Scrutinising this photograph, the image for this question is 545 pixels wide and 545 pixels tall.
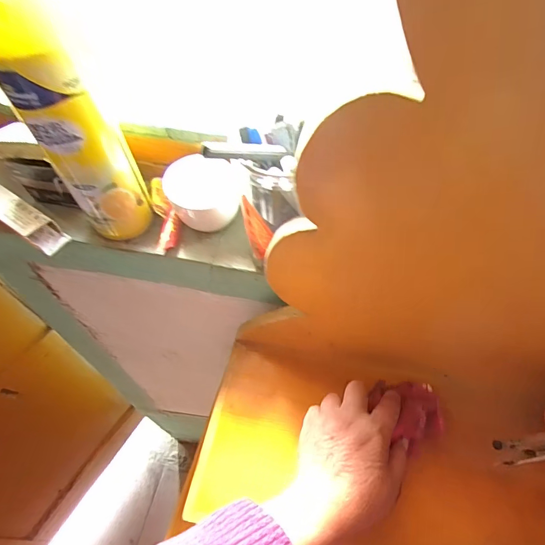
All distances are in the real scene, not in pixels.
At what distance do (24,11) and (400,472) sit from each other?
1.416 feet

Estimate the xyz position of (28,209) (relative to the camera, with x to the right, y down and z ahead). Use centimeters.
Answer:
(-24.5, -5.9, 43.8)

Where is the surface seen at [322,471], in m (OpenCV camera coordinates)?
(0.042, 0.163, 0.298)

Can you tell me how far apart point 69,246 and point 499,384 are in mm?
480

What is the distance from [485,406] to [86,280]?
49.1cm

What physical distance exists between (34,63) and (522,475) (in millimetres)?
531

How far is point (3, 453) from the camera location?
0.782m

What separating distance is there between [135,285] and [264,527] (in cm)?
34.3

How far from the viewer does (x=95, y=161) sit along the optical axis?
363 millimetres

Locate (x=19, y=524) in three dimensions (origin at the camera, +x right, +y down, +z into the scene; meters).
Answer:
(-0.558, 0.565, 0.864)

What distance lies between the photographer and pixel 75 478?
96.0 centimetres

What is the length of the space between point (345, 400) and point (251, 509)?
0.132 m

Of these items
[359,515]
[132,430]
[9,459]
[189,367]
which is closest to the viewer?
[359,515]

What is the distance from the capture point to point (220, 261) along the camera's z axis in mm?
412

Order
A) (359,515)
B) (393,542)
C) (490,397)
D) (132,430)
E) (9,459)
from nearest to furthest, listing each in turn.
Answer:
1. (359,515)
2. (393,542)
3. (490,397)
4. (9,459)
5. (132,430)

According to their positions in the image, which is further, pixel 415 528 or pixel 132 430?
pixel 132 430

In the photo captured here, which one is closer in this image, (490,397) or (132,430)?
(490,397)

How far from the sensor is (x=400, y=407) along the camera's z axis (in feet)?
1.158

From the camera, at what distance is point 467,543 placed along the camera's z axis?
1.039 feet

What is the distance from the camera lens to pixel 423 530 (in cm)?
32.7

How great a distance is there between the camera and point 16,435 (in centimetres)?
79.1

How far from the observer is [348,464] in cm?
29.7

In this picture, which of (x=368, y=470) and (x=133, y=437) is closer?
(x=368, y=470)
